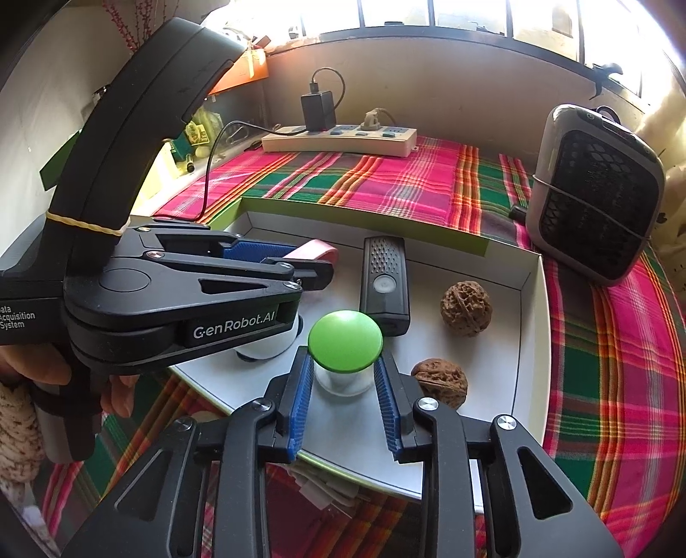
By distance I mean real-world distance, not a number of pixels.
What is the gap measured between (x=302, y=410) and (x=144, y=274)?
0.072 metres

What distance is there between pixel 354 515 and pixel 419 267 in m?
0.157

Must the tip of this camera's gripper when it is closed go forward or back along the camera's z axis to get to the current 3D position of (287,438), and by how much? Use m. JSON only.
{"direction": "back", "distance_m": 0.062}

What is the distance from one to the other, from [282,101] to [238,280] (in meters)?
0.591

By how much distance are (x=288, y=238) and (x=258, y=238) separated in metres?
0.030

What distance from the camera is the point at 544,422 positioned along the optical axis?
72mm

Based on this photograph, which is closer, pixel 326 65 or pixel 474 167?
pixel 474 167

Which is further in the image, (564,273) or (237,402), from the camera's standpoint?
(564,273)

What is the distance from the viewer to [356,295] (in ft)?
0.557

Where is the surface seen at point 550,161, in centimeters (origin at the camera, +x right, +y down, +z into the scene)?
(15.4, -9.3, 13.1)

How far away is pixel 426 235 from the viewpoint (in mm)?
163

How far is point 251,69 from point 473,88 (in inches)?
17.00

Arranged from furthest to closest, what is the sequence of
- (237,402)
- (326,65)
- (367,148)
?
(326,65), (367,148), (237,402)

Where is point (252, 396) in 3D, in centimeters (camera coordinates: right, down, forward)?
(-4.9, 6.0, 13.1)

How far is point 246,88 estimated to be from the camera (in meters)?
0.427

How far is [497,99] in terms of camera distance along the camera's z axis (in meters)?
0.302

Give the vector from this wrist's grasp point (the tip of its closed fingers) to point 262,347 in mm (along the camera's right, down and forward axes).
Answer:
(-45, -3, 11)

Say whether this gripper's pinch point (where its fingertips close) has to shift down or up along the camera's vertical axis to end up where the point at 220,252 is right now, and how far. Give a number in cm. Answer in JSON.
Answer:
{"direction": "up", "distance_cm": 5.7}

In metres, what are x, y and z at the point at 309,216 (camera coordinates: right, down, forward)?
(-0.024, -0.055, 0.196)

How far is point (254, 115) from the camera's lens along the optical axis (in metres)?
0.493

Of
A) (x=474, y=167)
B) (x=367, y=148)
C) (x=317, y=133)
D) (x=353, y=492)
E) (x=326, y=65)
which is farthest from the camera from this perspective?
(x=326, y=65)

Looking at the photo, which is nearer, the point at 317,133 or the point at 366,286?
the point at 366,286

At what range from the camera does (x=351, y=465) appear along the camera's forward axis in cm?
10.4

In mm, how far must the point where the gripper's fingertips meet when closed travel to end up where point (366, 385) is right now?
17

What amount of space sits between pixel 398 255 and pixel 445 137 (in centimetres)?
38.7

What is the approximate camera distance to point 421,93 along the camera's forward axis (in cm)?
36.7

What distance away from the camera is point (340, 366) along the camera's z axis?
10.7 cm
